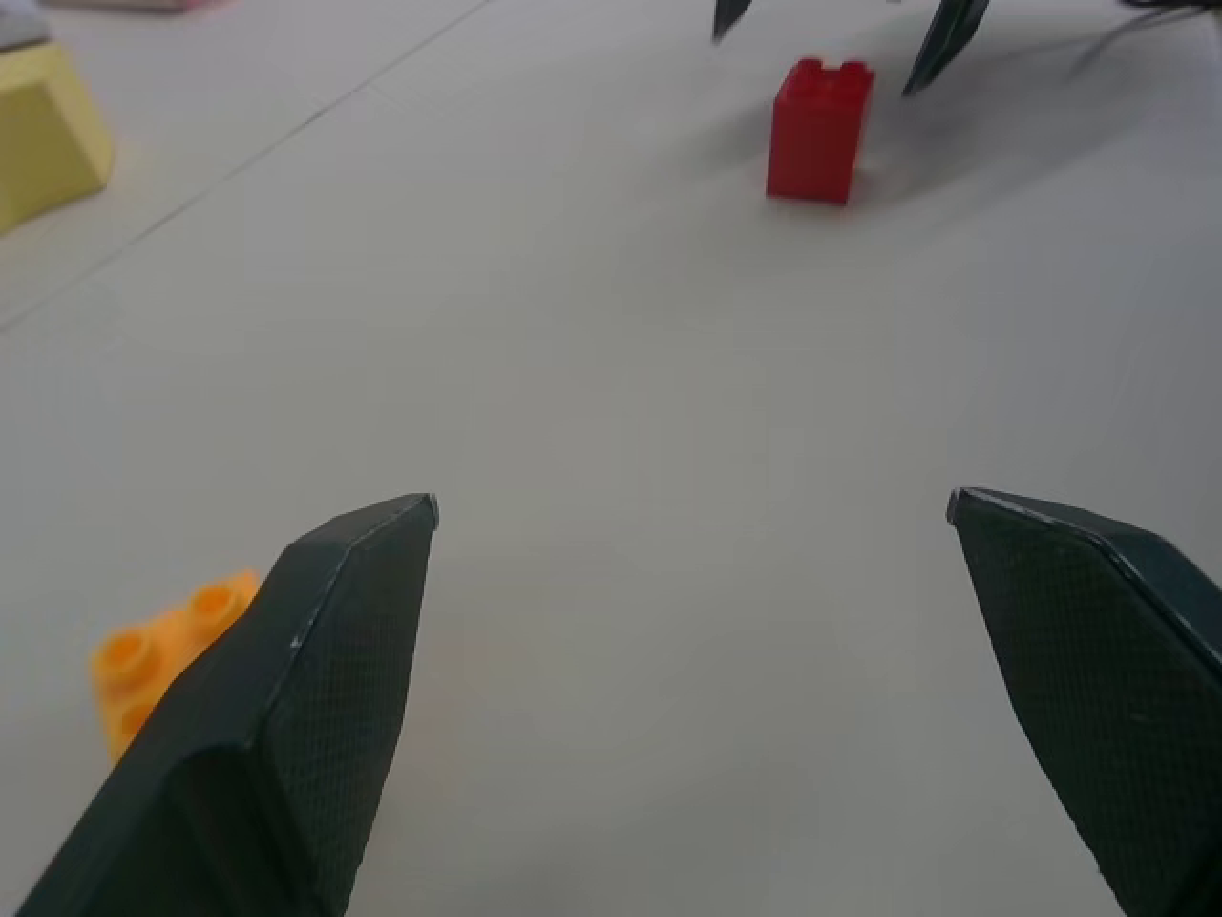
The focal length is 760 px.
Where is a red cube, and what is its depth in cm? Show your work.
Location: (821, 104)
Opposite edges: (811, 198), (826, 69)
Size in the image = sqrt((826 - 811)^2 + (198 - 69)^2) = 130 px
True size: about 4.7 cm
Distance from the camera = focal length * true size / size in the image = 760 * 4.7 / 130 = 27.5 cm
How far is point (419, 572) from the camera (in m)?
0.091
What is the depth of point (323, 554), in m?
0.073
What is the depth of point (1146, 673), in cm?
6.5
